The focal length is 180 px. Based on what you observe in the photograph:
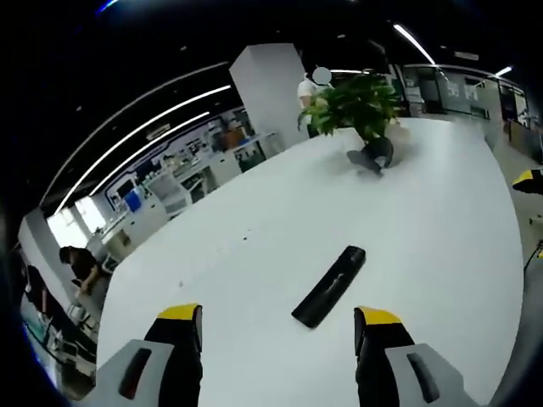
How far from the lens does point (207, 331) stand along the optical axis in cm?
24.9

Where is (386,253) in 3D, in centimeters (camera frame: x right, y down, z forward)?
(17.5, 6.0, 25.8)

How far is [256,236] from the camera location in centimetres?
43.1

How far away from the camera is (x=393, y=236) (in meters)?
0.278

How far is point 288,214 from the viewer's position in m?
0.465

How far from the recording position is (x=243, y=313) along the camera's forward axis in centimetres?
26.4

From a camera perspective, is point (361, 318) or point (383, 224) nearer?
point (361, 318)

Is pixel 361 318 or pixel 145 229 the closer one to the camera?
pixel 361 318

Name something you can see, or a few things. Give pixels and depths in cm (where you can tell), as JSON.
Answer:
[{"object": "large white table", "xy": [441, 220]}, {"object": "white pillar", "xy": [267, 89], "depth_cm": 230.1}, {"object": "black remote control", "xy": [329, 286], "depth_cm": 24.3}, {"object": "potted green plant", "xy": [351, 100], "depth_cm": 45.4}]

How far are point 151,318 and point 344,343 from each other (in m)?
0.425

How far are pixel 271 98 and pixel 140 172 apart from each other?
3.689 metres

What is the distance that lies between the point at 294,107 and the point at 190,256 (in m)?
2.556

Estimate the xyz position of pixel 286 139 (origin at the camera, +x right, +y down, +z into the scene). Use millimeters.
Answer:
(83, -1273, 2726)

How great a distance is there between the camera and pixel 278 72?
2.049 meters

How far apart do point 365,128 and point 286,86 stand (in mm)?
2342

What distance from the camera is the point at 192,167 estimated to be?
2440 millimetres

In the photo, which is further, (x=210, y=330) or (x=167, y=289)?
(x=167, y=289)

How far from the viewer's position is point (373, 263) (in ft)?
0.837
